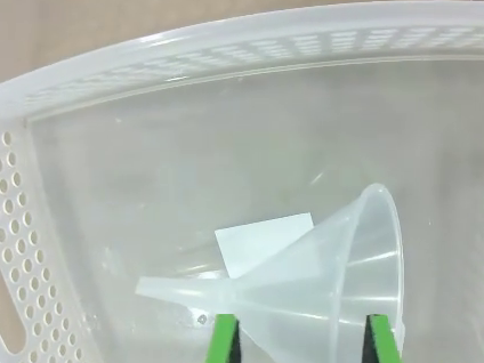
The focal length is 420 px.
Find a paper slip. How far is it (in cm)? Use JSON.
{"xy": [266, 238], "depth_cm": 21.2}
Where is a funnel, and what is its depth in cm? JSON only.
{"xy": [323, 268], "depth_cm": 21.2}
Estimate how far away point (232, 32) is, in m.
0.108
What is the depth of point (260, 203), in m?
0.205
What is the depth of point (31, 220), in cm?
21.0
